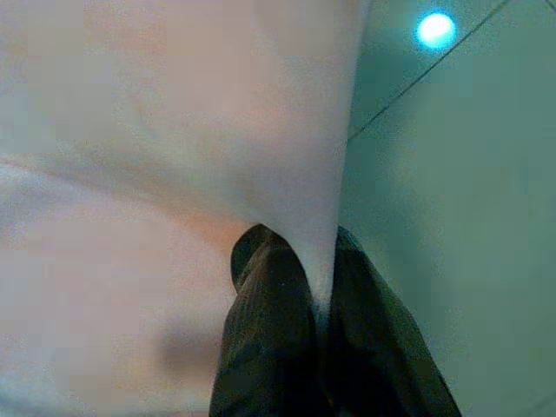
* **point-to-point distance the surface at x=341, y=324–the surface at x=296, y=294 (meters):** 0.01
* **depth of the surface at x=313, y=334 (meters):** 0.06
* **the surface at x=302, y=281 range from camera (meters):** 0.07
* **d(the surface at x=228, y=363, the surface at x=287, y=251) (meters):** 0.02
* **the surface at x=287, y=251 camera depth (meters):** 0.07
* **the surface at x=302, y=281–the surface at x=313, y=334 distance (meters):** 0.01
